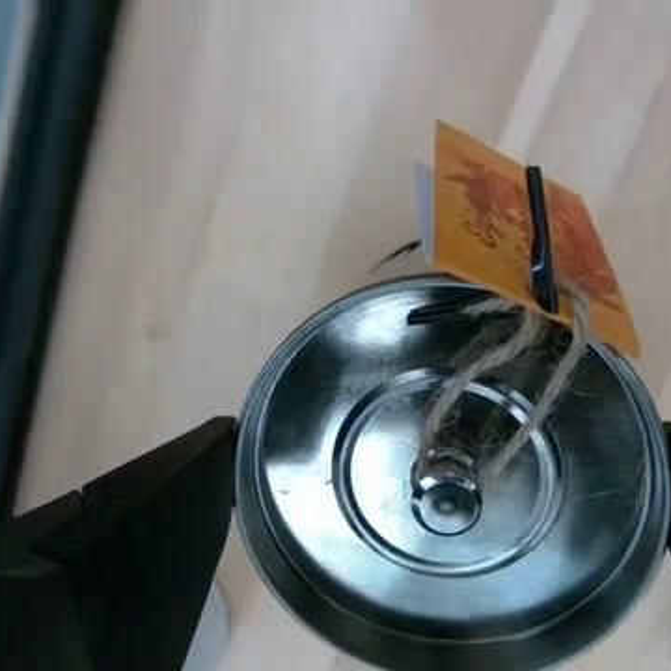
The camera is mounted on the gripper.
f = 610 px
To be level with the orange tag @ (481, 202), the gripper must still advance 0.007 meters.
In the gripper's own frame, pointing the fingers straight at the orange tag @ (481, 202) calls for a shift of 0.006 meters to the right and 0.043 meters up.
